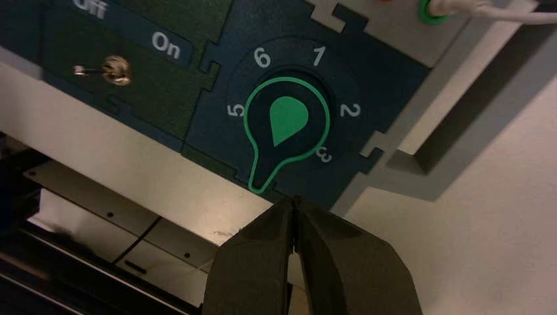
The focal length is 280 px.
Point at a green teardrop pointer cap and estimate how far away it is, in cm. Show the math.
Position in the image: (287, 116)
Edges: (248, 136), (328, 130)
Span in pixels = √((328 - 248)² + (136 - 130)²) = 80 px
Physical span ≈ 3.9 cm
Distance = focal length × physical span / span in pixels = 280 × 3.9 / 80 = 13.7 cm
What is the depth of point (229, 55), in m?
0.145
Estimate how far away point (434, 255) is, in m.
0.275
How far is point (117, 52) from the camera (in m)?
0.156
